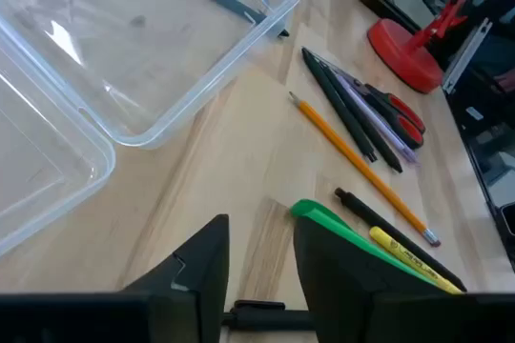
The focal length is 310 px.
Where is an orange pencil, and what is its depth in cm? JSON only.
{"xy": [302, 105], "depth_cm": 28.3}
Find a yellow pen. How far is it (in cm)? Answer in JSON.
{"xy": [391, 246], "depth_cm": 24.1}
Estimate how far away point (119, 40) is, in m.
0.209
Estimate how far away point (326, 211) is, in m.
0.215
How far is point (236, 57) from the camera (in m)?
0.262
